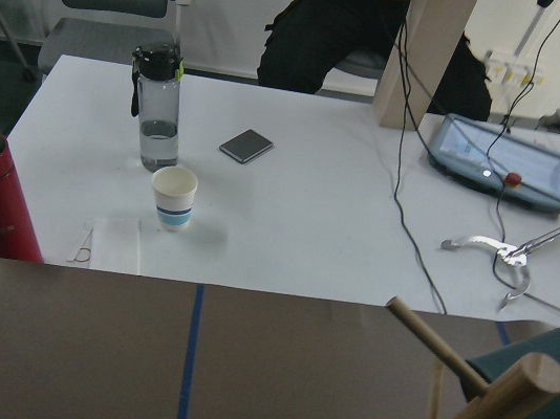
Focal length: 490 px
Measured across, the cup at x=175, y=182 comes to 6.1 cm.
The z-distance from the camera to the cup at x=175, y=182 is 79.4 cm.
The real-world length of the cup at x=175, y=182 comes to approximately 10.9 cm.
